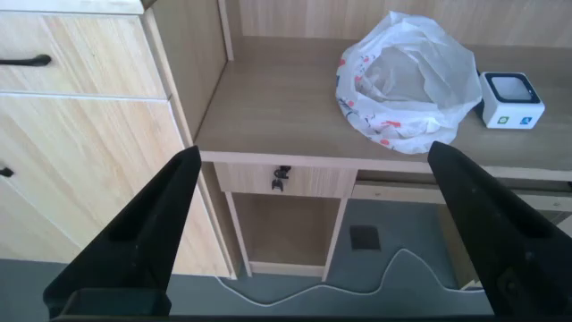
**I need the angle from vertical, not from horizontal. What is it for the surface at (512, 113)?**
13°

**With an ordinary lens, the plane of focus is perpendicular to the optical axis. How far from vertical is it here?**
50°

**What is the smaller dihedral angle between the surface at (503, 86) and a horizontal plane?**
6°

